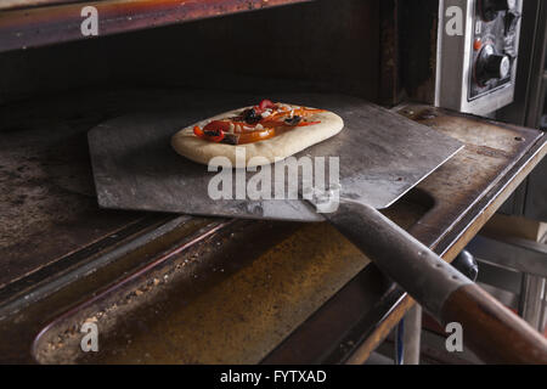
- Distance of the oven knob at column 491, row 66 from the lens? Answer in a sentence.
- The oven knob at column 491, row 66 has a depth from the camera of 1006 millimetres.
- Estimate depth: the flatbread pizza. Answer in a sentence.
- From the viewpoint of this photo, the flatbread pizza is 863 millimetres away.
- Can you measure the flatbread pizza at column 257, row 133 to the pizza crust at column 259, row 147? Answer in a sentence.
- The Euclidean distance from the flatbread pizza at column 257, row 133 to the pizza crust at column 259, row 147 measures 37 millimetres.
- Find the depth of the pizza crust. Answer in a sentence.
- The depth at the pizza crust is 833 millimetres.
- How far does the camera sit from the spot at pixel column 494, row 48? Answer in a sentence.
- The depth at the spot at pixel column 494, row 48 is 1028 millimetres.
- If you measured straight from the spot at pixel column 485, row 57 to the oven knob at column 491, row 66 with a ruler, what would you get? Answer in a sentence.
- The actual distance between the spot at pixel column 485, row 57 and the oven knob at column 491, row 66 is close to 15 millimetres.
- quick q: the spot at pixel column 402, row 184 under 1500 millimetres from the cam? Return a boolean.
- True
- What's the 3D distance the spot at pixel column 208, row 68 to the spot at pixel column 402, row 184? Answer in a sentence.
- The distance separating the spot at pixel column 208, row 68 and the spot at pixel column 402, row 184 is roughly 615 millimetres.
